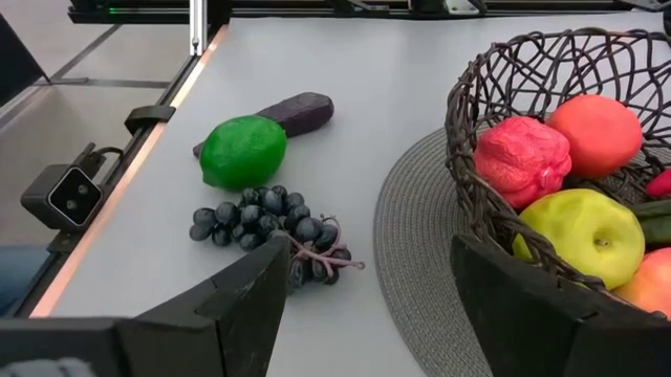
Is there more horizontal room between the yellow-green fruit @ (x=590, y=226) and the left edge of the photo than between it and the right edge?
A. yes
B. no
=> A
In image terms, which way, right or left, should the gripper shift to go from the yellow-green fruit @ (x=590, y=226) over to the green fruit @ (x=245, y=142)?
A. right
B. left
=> B
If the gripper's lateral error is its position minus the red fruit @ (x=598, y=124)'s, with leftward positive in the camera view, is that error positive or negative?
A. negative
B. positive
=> B
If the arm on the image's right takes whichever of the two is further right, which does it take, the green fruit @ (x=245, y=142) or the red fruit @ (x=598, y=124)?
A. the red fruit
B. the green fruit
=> A
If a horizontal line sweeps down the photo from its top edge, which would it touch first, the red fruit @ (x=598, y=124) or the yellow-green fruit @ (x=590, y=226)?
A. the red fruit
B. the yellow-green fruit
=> A
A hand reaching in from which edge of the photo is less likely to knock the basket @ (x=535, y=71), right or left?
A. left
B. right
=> A
